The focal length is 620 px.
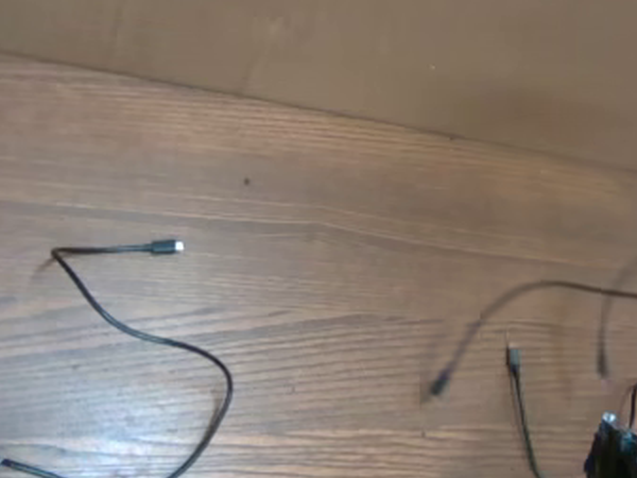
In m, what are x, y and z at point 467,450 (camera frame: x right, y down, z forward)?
(0.160, 0.227, 0.661)

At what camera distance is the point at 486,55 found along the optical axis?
2.270 ft

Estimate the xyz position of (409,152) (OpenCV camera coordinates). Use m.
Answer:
(0.117, -0.112, 0.796)

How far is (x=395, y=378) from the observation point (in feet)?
2.16

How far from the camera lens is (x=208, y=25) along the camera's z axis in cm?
61.3

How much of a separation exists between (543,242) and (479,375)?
0.758 ft

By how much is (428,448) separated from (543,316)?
9.88 inches

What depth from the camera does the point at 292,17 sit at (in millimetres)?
614

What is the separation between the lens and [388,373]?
2.152 ft

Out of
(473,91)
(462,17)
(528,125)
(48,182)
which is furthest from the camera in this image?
(528,125)

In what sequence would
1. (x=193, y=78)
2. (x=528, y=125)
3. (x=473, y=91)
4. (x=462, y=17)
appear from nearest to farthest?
(x=462, y=17) → (x=193, y=78) → (x=473, y=91) → (x=528, y=125)

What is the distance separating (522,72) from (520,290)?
0.27m

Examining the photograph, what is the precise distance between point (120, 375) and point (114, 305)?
6.5 centimetres

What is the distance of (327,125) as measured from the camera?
756 mm

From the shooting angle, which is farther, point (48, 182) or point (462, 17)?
point (462, 17)

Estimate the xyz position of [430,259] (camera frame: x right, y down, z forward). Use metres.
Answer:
(0.133, 0.025, 0.740)

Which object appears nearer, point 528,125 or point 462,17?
point 462,17

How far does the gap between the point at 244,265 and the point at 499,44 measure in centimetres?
36.8

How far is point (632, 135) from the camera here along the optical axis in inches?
34.66

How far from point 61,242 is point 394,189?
391mm

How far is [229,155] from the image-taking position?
0.68 m

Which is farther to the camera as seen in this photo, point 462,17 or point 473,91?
point 473,91

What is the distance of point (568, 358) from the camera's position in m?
0.77
